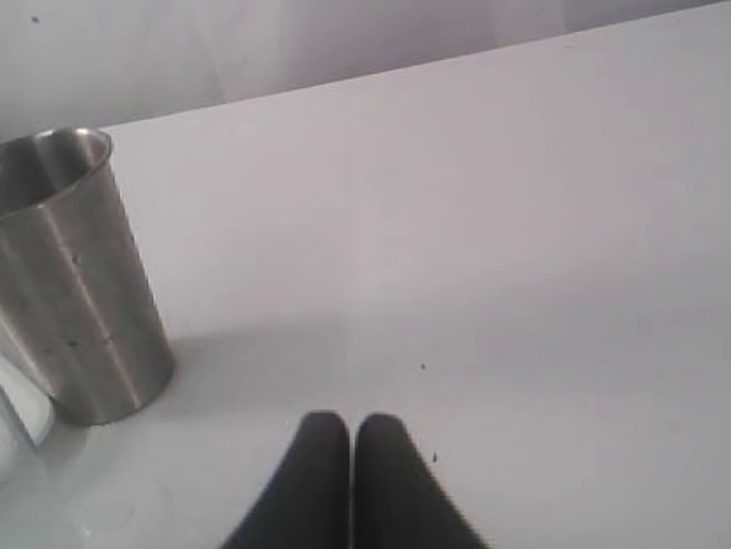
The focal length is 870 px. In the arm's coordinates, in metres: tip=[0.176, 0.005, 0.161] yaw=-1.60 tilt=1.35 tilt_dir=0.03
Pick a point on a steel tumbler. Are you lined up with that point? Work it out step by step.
Steel tumbler: pixel (60, 281)
Where the gripper would land, going straight down: below the picture
Gap right in the picture ≈ -0.158 m
Gap up in the picture ≈ 0.254 m
Picture right, in the arm's axes = (cos(yaw), sin(yaw)) = (cos(-1.60), sin(-1.60)) = (-0.029, -1.000)
Picture up, in the arm's axes = (-sin(yaw), cos(yaw)) = (1.000, -0.029)
Move = gap right × picture right + gap up × picture up = -0.158 × (-0.029, -1.000) + 0.254 × (1.000, -0.029) = (0.259, 0.151) m
Target = tip + move = (0.176, 0.005) + (0.259, 0.151) = (0.435, 0.156) m
Length of the move = √(0.259² + 0.151²) = 0.300 m
Lined up (within 0.02 m)? 0.300 ≥ 0.02, so no
